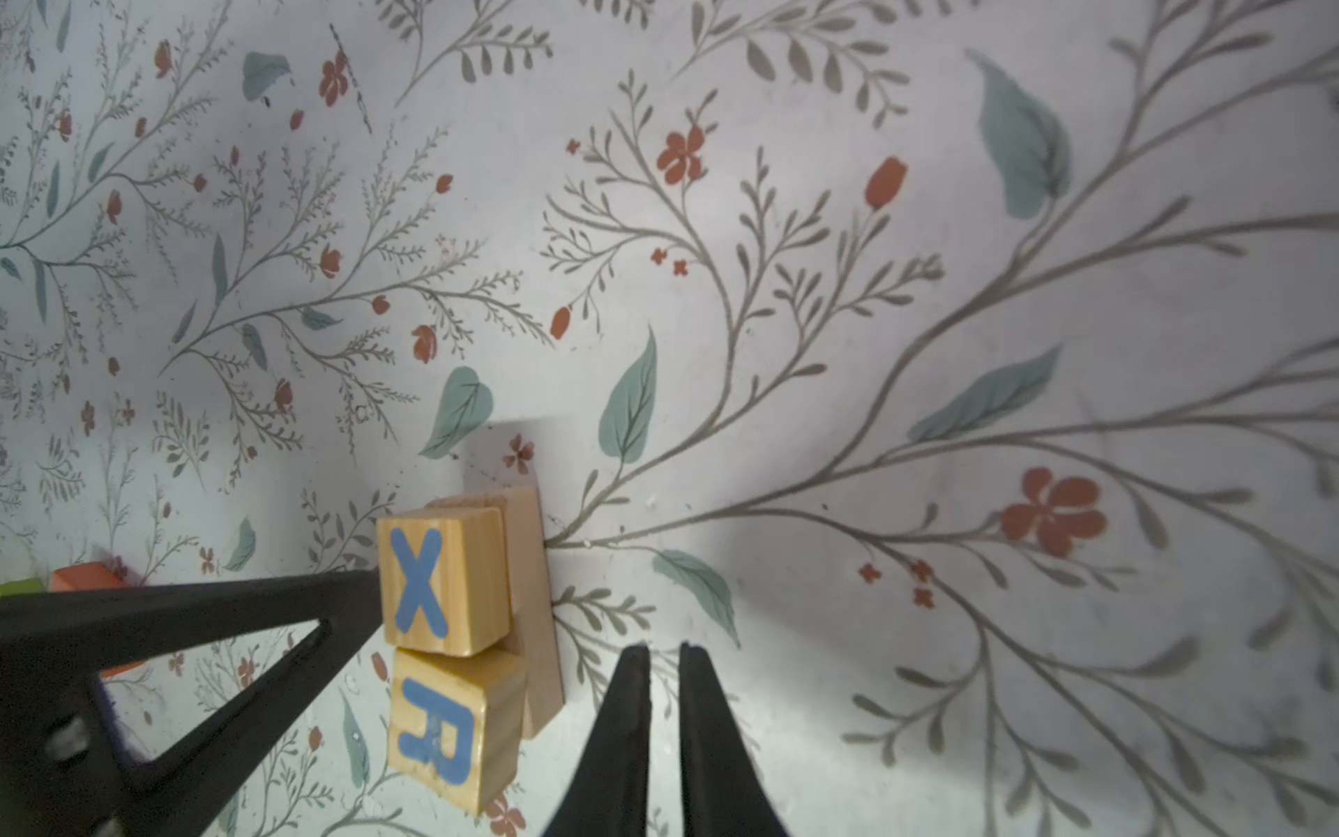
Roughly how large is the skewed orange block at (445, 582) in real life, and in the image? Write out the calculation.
Actual span ≈ 3.1 cm
Edge pixels: (381, 587), (507, 578)
Apparent span = sqrt((507 - 381)^2 + (587 - 578)^2) = 126 px
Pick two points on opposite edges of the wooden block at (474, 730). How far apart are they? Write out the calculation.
Actual span ≈ 3.2 cm
Edge pixels: (390, 723), (520, 734)
Apparent span = sqrt((520 - 390)^2 + (734 - 723)^2) = 130 px
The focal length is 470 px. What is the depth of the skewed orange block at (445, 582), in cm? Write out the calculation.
Depth = focal length * actual span / apparent span = 470 * 3.1 / 126 = 11.6 cm
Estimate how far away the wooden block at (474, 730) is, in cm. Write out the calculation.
Depth = focal length * actual span / apparent span = 470 * 3.2 / 130 = 11.6 cm
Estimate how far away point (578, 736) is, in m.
0.130
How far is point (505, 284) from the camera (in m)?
0.138
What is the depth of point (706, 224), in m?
0.114
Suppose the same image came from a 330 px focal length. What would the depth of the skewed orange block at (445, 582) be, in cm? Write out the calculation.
Depth = focal length * actual span / apparent span = 330 * 3.1 / 126 = 8.1 cm
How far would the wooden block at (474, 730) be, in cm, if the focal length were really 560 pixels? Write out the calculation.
Depth = focal length * actual span / apparent span = 560 * 3.2 / 130 = 13.8 cm
